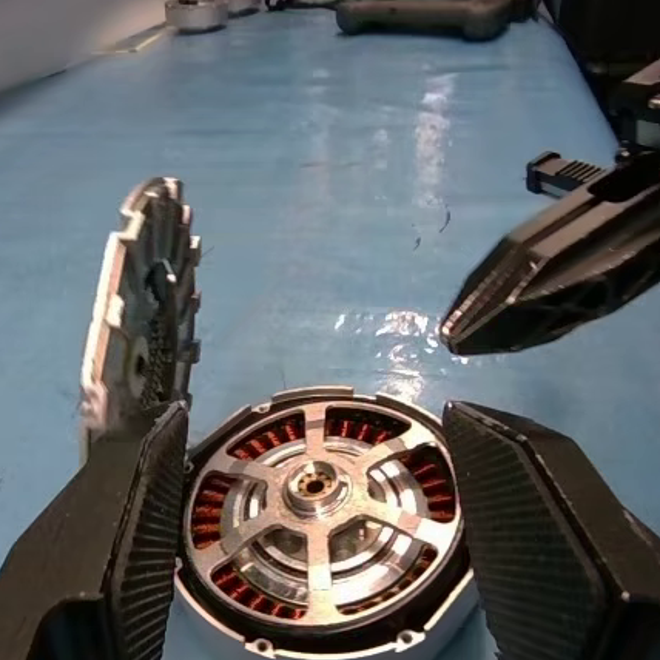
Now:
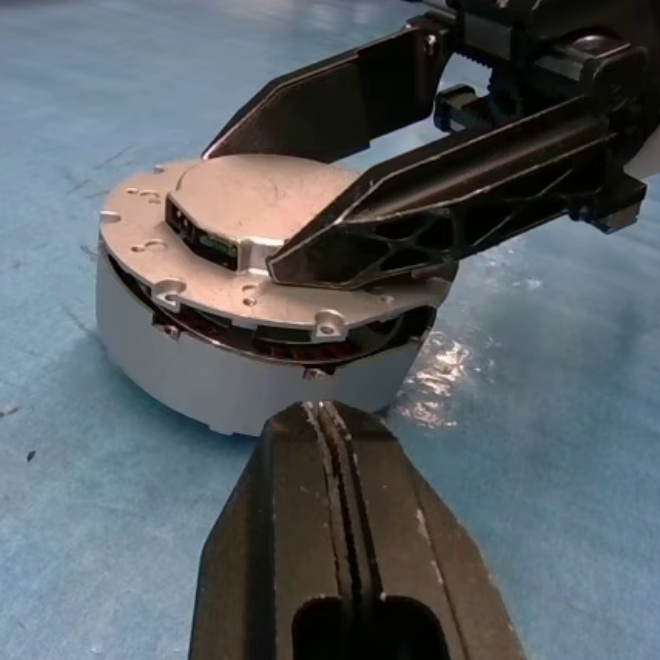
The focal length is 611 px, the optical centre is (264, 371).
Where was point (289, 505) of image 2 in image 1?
on the gripper
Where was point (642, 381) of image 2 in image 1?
out of view
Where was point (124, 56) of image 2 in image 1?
[47, 198]
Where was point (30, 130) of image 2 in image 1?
[1, 341]
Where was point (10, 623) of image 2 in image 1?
out of view
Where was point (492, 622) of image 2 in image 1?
on the gripper
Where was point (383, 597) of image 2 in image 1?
on the gripper
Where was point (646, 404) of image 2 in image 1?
out of view
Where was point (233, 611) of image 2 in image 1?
on the gripper
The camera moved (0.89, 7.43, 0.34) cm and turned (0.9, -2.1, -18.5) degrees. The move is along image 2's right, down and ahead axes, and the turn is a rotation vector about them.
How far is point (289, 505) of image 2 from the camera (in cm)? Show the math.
Same point in image 1: it moves with the camera, so can't triangulate
Depth ≈ 6.9 cm
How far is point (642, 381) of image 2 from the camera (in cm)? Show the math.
Same point in image 1: out of view, so can't triangulate
Depth ≈ 20.6 cm
